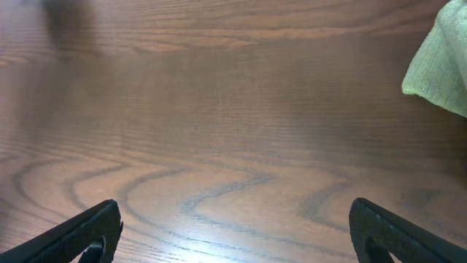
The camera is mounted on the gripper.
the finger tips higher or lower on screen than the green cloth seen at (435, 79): lower
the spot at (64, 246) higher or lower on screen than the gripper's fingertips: lower
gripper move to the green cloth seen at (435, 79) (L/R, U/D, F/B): right: 206mm, up: 20mm, forward: 168mm
